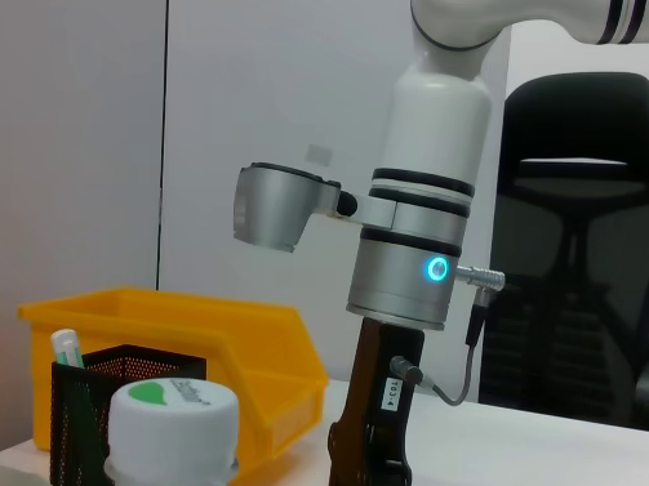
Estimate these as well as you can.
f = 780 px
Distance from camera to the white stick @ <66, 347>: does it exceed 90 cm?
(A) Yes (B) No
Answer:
(B) No
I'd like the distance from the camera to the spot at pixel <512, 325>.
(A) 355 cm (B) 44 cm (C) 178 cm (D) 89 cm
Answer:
(C) 178 cm
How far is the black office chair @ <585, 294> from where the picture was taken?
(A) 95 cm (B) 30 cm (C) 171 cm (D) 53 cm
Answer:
(C) 171 cm
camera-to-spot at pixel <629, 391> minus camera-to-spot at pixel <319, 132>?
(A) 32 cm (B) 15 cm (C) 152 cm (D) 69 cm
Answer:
(D) 69 cm
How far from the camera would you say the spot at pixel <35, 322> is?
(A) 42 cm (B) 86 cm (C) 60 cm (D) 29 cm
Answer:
(C) 60 cm
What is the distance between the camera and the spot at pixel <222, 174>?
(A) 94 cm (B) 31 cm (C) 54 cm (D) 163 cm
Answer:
(A) 94 cm
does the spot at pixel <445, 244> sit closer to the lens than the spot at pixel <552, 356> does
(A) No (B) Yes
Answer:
(B) Yes
